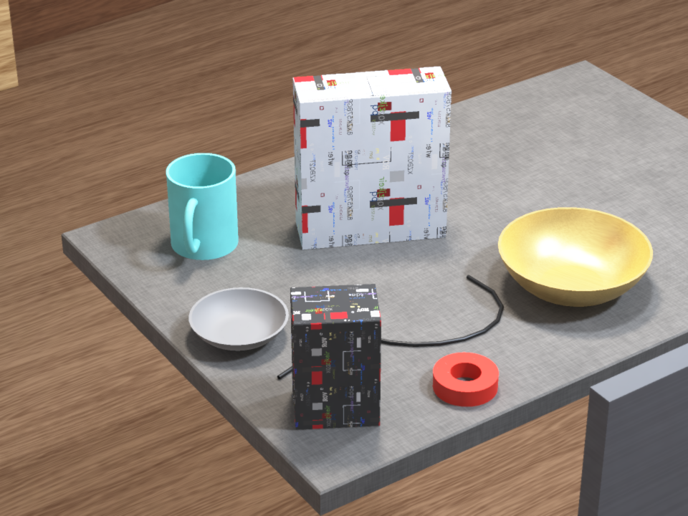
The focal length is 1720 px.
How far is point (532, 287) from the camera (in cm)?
184.7
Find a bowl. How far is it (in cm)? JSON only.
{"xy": [239, 318], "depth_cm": 186.2}
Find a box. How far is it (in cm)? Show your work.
Location: (371, 157)
Endpoints: (367, 72), (379, 242)
Size in the image = √((379 − 367)² + (242 − 72)²) = 170 px
Physical size ≈ 20.1 cm
Depth = focal length × physical size ÷ size in the image = 1720 × 20.1 ÷ 170 = 203.4 cm
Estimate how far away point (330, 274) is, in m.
1.940
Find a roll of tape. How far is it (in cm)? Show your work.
Location: (465, 389)
Endpoints: (433, 379), (497, 379)
Size in the image = 497 − 433 = 64 px
Physical size ≈ 6.6 cm
Depth = focal length × physical size ÷ size in the image = 1720 × 6.6 ÷ 64 = 177.4 cm
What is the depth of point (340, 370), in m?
1.671
